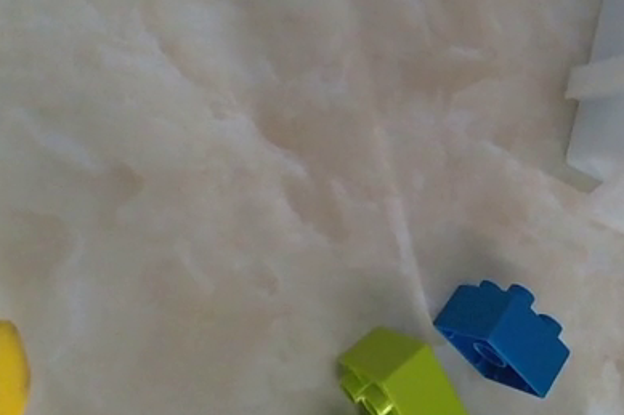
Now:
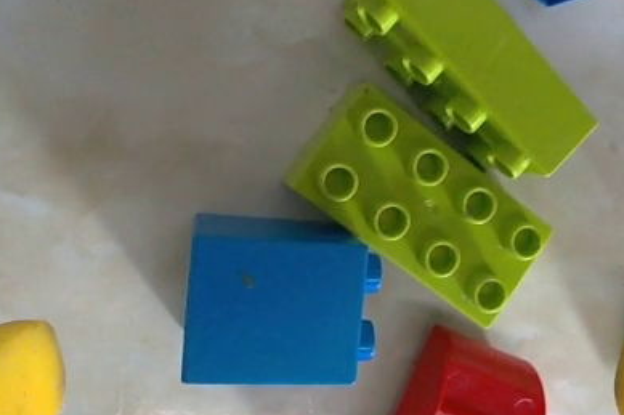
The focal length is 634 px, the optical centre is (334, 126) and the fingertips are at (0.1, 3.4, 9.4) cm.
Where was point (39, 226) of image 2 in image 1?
out of view
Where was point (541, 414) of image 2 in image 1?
out of view
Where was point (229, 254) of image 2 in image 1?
out of view
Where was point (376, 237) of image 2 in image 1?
out of view
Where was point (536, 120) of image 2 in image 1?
out of view
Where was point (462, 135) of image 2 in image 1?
out of view
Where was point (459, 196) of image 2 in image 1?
out of view
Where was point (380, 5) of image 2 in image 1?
[380, 397]
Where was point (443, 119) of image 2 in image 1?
out of view
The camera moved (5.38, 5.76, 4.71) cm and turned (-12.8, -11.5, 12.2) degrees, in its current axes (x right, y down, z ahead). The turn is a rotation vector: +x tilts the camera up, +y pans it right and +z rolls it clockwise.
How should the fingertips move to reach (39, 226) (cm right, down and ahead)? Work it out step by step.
Match in image 1: out of view, so can't triangulate
Depth ~ 15.6 cm
Right of the camera = (x - centre x) * depth / focal length = (39 - 334) * 15.6 / 634 = -7.3 cm
Down from the camera = (y - centre y) * depth / focal length = (226 - 126) * 15.6 / 634 = 2.5 cm
From the fingertips = (right, down, depth) - fingertips = (-7.3, 2.5, 15.6) - (0.1, 3.4, 9.4) = (-7.4, -0.9, 6.2) cm
Between the fingers? no
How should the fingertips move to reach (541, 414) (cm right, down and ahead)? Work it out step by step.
Match in image 1: out of view, so can't triangulate
Depth ~ 16.4 cm
Right of the camera = (x - centre x) * depth / focal length = (541 - 334) * 16.4 / 634 = 5.4 cm
Down from the camera = (y - centre y) * depth / focal length = (414 - 126) * 16.4 / 634 = 7.4 cm
From the fingertips = (right, down, depth) - fingertips = (5.4, 7.4, 16.4) - (0.1, 3.4, 9.4) = (5.3, 4.0, 7.0) cm
Between the fingers? no
